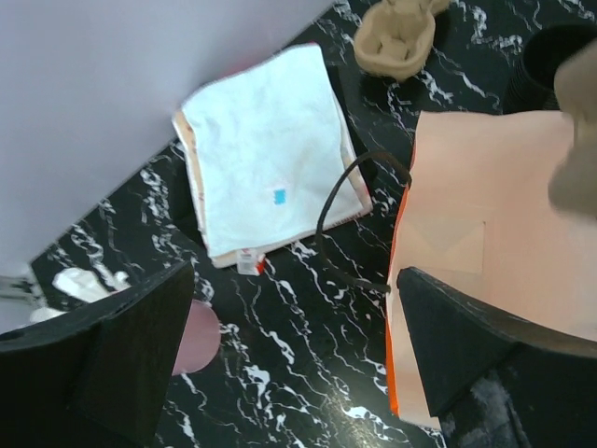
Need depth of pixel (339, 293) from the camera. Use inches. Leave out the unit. 20.1
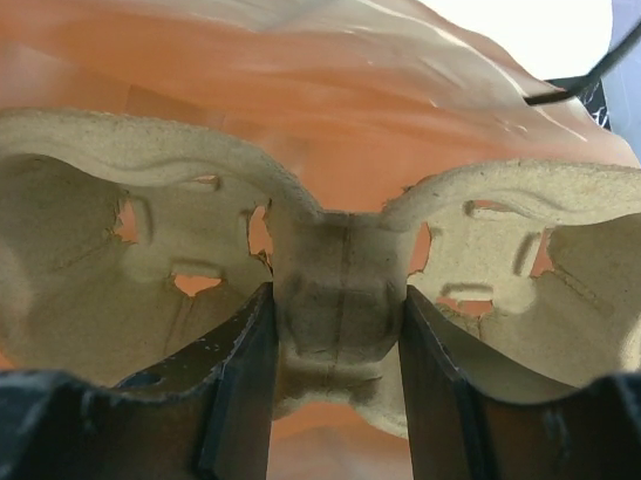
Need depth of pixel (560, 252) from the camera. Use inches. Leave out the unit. 6.1
